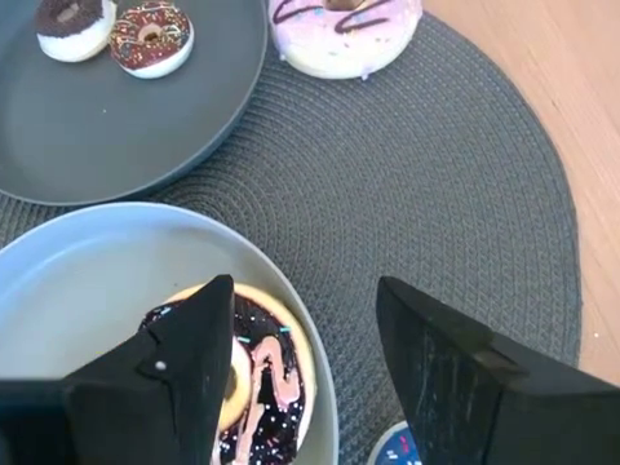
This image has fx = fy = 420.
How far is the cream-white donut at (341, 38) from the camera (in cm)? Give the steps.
True size ≈ 7.1 cm
Edges: (274, 39), (410, 39)
Size in the image = 410 - 274 = 136 px
Depth = focal length · true size / size in the image = 420 · 7.1 / 136 = 21.9 cm
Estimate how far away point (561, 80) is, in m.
0.223
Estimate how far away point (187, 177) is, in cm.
23.0
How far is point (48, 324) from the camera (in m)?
0.210
